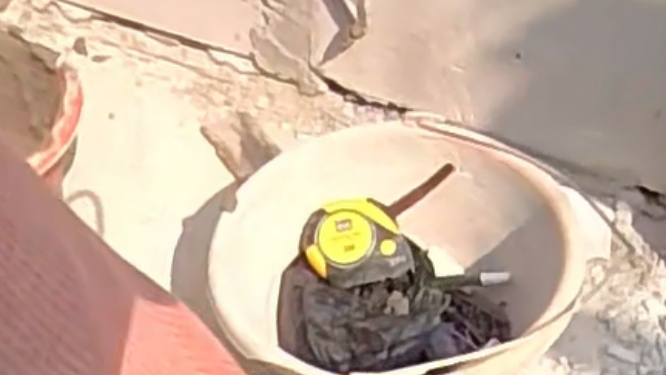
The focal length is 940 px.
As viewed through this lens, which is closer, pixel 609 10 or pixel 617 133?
pixel 609 10

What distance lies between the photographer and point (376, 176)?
0.718 metres

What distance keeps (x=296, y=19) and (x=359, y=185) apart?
23.9 centimetres

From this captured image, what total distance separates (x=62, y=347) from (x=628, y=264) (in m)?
0.637

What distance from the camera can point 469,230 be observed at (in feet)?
2.336

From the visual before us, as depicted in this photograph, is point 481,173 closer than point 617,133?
Yes

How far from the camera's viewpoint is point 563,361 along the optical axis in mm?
716

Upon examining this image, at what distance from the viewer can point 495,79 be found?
32.11 inches

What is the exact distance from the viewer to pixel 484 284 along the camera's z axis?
705 millimetres

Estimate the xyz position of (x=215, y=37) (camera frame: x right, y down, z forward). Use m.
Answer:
(-0.114, -0.148, 0.955)

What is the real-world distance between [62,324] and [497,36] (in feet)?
2.043

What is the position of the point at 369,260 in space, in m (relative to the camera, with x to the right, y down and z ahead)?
(0.027, 0.052, 0.680)

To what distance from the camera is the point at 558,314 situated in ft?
1.841

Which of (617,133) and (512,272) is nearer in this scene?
(512,272)

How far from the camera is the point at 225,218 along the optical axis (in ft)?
2.134

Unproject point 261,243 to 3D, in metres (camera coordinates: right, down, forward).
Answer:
(-0.049, 0.039, 0.674)

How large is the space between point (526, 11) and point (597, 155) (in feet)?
0.472

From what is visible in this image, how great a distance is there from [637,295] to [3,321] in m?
0.639

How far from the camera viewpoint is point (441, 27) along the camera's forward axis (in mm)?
818

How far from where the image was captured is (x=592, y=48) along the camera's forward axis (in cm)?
74.7

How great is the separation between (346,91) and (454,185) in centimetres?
23.5
